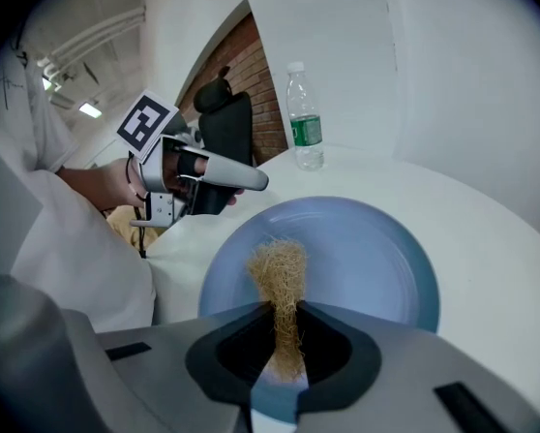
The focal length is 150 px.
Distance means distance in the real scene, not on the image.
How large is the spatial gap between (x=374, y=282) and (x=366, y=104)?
15.67 inches

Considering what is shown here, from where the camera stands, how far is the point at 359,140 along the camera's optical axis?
342 millimetres

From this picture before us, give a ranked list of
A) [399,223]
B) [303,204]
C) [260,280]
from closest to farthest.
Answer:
[260,280] → [399,223] → [303,204]

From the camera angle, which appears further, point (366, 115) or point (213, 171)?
point (366, 115)

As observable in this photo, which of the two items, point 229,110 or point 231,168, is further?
point 229,110

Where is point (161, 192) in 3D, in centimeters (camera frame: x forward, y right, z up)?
(14.1, -11.7, 2.7)

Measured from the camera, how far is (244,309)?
0.289 feet

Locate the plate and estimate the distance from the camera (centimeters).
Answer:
(369, 262), 14.3 centimeters

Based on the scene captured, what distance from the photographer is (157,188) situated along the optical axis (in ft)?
0.44

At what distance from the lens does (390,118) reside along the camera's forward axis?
24.5 cm

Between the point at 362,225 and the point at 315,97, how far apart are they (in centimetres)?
26.6

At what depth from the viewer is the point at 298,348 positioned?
8.5 cm

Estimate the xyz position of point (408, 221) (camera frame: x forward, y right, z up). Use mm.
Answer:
(158, 199, -3)

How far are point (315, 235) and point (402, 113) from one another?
0.35m

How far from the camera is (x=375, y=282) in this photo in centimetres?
12.5

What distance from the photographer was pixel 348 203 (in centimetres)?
18.3

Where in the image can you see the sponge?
(280,265)

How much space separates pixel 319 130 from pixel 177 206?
11.51 inches

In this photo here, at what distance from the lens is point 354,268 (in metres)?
0.14
